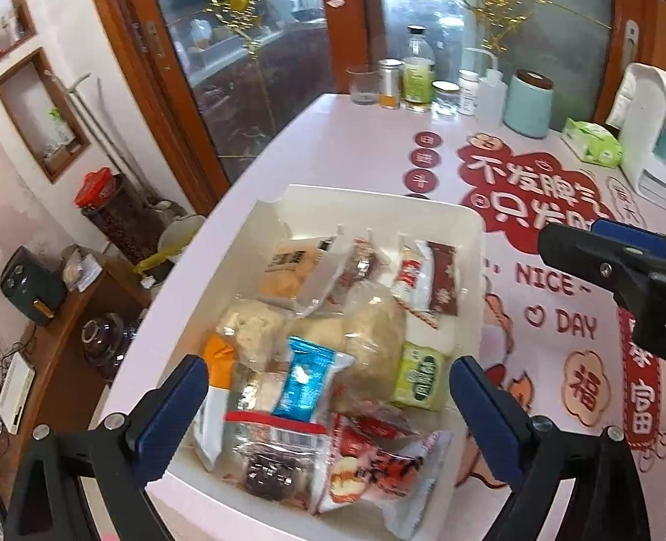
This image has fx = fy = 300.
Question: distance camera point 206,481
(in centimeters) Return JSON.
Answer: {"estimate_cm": 18.6}

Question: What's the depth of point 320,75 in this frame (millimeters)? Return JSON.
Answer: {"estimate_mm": 711}

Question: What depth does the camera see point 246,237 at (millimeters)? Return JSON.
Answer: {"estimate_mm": 315}

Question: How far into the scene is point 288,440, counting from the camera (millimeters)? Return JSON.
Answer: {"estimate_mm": 221}

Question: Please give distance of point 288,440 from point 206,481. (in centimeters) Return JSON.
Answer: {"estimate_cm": 8.1}

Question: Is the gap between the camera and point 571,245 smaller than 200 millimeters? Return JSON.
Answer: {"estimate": true}

